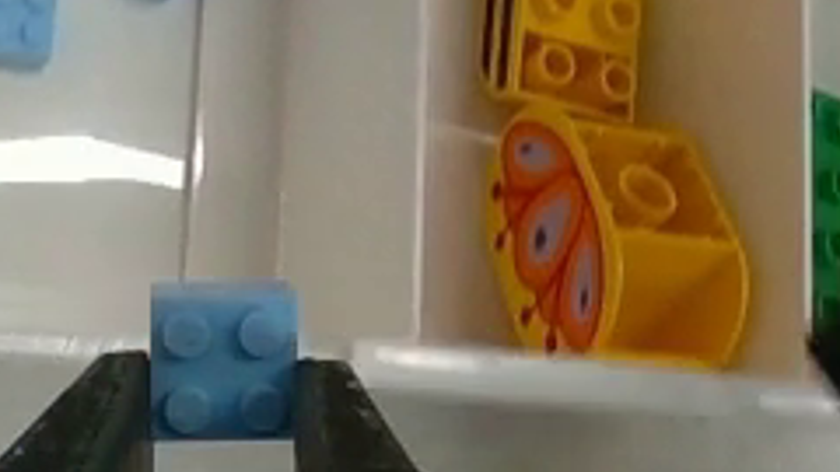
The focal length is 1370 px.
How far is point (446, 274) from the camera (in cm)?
30.8
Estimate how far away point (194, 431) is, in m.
0.144
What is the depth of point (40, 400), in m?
0.275
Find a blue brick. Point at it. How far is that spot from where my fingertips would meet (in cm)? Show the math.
Where the fingertips would meet: at (244, 389), depth ≈ 14.9 cm
Blue brick: at (225, 358), depth ≈ 14.5 cm
Ahead = object depth − fingertip depth = 14.5 − 14.9 = -0.4 cm
Right of the fingertips ≈ -0.2 cm
Down from the fingertips ≈ -0.4 cm
Straight-line distance = √(ahead² + right² + down²) = √((-0.4)² + (-0.2)² + (-0.4)²) = 0.6 cm
